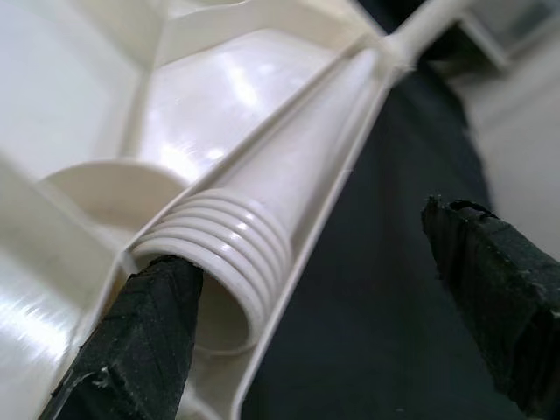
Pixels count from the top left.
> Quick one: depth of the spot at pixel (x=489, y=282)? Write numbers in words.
Seven centimetres
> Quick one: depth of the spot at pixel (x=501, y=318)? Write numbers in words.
Seven centimetres
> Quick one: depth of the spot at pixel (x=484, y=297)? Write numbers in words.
Eight centimetres
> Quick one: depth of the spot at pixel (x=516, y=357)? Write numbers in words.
Seven centimetres
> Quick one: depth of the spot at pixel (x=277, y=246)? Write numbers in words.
Ten centimetres
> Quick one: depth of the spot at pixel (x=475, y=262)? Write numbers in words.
Eight centimetres
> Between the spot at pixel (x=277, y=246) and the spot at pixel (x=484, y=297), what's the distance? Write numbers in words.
Five centimetres
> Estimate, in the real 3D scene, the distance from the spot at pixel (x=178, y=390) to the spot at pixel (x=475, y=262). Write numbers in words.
Seven centimetres
